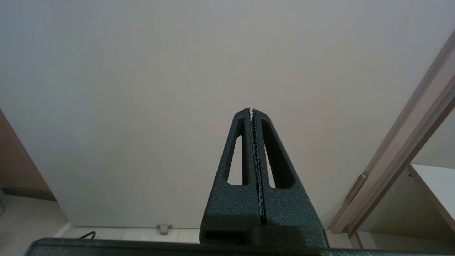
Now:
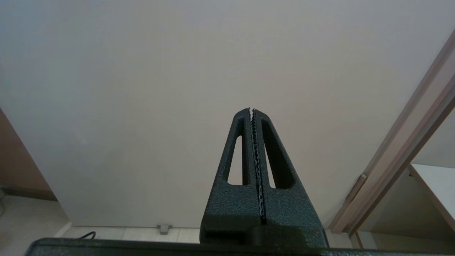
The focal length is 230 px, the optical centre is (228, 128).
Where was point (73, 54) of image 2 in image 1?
[71, 55]
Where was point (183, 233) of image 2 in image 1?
[183, 233]
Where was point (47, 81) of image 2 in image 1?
[46, 81]
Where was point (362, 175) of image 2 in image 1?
[362, 175]
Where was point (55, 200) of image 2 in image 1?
[54, 200]
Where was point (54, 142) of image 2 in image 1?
[54, 142]
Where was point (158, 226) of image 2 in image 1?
[158, 226]
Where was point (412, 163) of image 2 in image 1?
[412, 163]
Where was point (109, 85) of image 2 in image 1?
[108, 85]
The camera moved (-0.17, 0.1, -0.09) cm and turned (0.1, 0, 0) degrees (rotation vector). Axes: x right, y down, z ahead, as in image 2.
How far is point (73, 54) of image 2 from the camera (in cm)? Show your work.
Same point in image 1: (71, 55)
Lens distortion: small
Without the rotation = (71, 55) rotated by (-0.1, 0, 0) degrees = (71, 55)
Parallax in x = 71 − 73 = -2 px, too small to triangulate
Depth ≈ 46.4 cm
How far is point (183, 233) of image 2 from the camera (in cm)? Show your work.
Same point in image 1: (183, 233)
Lens distortion: small
Without the rotation = (183, 233) rotated by (-0.1, 0, 0) degrees = (183, 233)
Parallax in x = 183 − 183 = 0 px, too small to triangulate
Depth ≈ 83.6 cm
